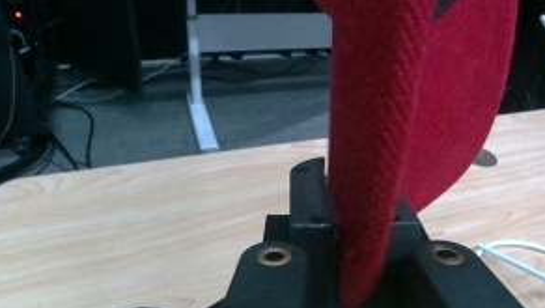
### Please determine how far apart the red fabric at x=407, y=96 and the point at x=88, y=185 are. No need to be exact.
42 cm.

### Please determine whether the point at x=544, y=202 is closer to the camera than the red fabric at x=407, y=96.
No.

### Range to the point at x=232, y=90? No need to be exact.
194 cm.

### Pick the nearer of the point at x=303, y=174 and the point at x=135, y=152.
The point at x=303, y=174.

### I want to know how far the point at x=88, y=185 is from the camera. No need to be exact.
42 cm.

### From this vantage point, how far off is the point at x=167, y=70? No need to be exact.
204 cm.

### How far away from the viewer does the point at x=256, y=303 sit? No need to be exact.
6 cm.

